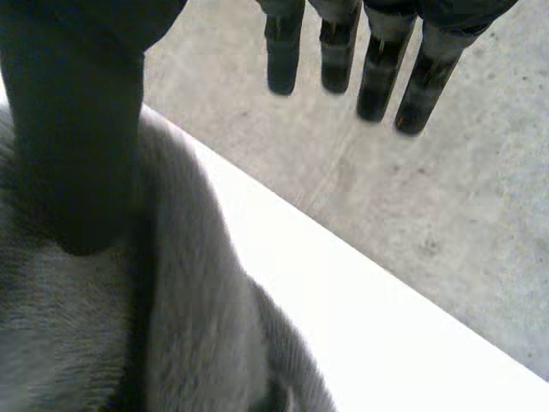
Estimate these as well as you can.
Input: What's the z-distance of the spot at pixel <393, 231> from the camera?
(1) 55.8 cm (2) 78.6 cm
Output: (1)
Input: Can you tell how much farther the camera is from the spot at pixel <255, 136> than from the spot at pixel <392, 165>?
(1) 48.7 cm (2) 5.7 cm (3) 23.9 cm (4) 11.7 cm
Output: (4)
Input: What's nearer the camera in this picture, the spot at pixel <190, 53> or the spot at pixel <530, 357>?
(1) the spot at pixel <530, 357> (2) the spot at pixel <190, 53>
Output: (1)
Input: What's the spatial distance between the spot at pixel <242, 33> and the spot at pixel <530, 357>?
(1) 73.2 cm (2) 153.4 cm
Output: (1)
